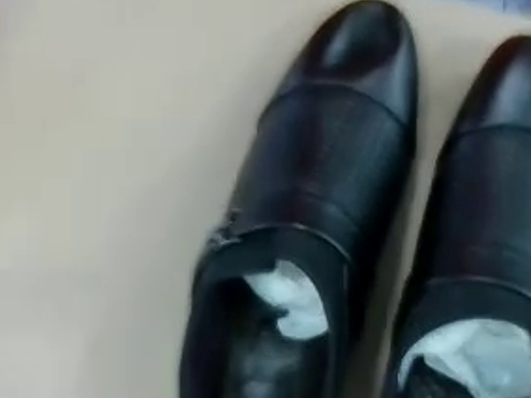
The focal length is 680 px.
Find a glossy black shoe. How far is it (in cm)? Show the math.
Pixel: (323, 132)
Edges: (218, 229), (372, 275)
Size in pixels = sqrt((372 - 218)^2 + (275 - 229)^2) = 161 px
True size: about 7.1 cm
Distance = focal length * true size / size in pixels = 680 * 7.1 / 161 = 30.0 cm
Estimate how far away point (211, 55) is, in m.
0.388
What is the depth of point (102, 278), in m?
0.378
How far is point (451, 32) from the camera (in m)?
0.374
